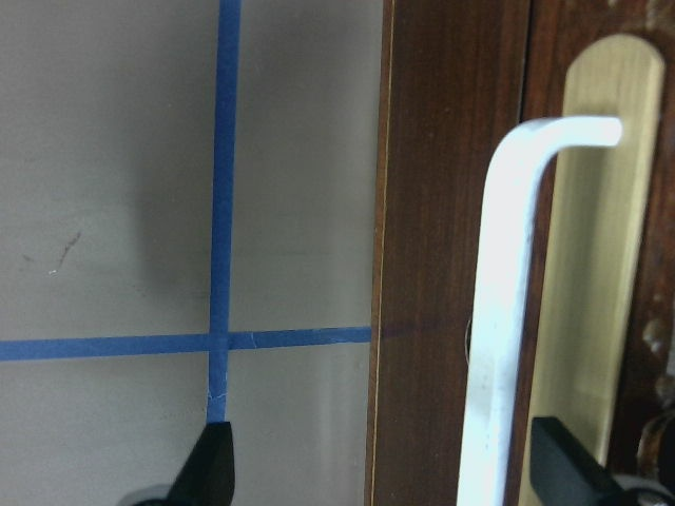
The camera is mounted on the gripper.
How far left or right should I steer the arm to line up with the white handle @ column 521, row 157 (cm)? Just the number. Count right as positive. 3.2
